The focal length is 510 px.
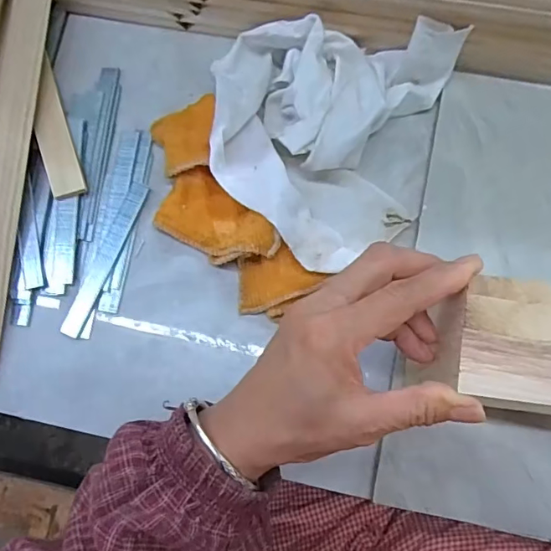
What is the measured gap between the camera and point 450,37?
0.348m

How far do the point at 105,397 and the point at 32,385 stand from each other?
4.9 centimetres

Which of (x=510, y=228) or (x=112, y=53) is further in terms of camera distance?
(x=112, y=53)

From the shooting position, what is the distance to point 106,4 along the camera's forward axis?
15.12 inches

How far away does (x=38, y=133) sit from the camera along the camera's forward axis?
1.174 feet

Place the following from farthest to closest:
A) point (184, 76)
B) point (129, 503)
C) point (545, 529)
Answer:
point (184, 76), point (545, 529), point (129, 503)

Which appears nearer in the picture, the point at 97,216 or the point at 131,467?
the point at 131,467

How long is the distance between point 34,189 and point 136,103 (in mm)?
95

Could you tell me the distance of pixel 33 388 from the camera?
13.05 inches

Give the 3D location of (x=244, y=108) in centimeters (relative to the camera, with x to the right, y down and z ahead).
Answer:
(-2.0, -10.7, 34.7)

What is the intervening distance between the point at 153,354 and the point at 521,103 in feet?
1.019

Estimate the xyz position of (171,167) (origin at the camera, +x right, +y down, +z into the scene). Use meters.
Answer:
(-0.070, -0.070, 0.347)

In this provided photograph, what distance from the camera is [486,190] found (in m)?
0.357

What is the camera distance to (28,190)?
1.164 ft

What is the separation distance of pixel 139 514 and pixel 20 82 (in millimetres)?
294

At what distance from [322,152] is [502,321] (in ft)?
0.533

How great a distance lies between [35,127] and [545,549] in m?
0.464

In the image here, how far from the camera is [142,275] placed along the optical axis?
35.5 centimetres

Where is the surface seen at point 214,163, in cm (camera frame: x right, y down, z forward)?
(-3.9, -6.9, 33.2)

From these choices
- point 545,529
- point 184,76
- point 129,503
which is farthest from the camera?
point 184,76

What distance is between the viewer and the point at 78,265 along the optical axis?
13.83 inches

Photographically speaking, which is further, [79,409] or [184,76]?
[184,76]

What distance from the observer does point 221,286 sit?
352mm
